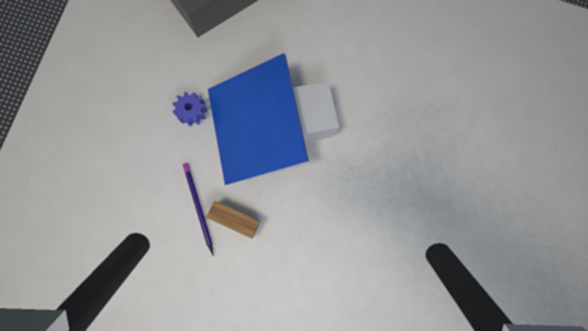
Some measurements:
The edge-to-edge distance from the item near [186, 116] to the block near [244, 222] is 12.3 centimetres.
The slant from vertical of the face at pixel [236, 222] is 90 deg.
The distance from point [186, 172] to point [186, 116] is 8.3 centimetres.
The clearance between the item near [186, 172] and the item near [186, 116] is 5.7 centimetres.
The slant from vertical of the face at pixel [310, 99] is 90 deg.
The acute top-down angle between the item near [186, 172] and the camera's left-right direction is 71 deg.
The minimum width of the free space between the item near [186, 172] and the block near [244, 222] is 0.7 centimetres.
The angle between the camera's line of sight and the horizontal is 80 deg.
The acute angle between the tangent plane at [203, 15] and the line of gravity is 0 deg.
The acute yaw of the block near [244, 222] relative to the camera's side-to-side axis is 24 deg.
